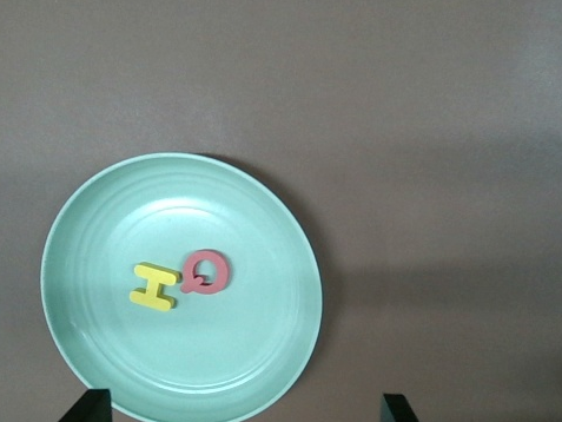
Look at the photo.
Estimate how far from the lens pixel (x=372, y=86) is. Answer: 30.6 cm
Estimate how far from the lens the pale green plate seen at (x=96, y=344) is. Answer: 33.5 cm
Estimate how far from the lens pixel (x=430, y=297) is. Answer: 31.9 cm
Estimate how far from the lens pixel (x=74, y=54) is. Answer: 32.2 cm
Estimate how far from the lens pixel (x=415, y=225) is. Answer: 31.4 cm
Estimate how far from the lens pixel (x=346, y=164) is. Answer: 31.3 cm
